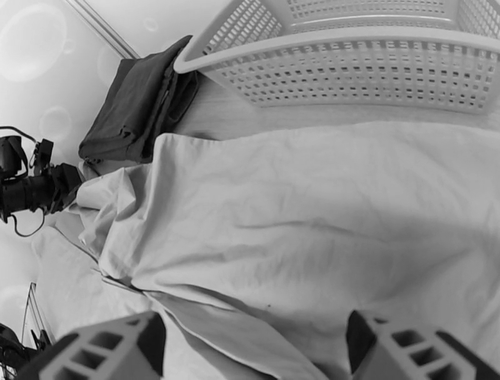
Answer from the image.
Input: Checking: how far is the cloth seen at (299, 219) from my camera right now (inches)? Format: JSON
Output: {"answer_in": 8}
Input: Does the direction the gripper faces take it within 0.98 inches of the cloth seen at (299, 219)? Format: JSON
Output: {"answer": false}
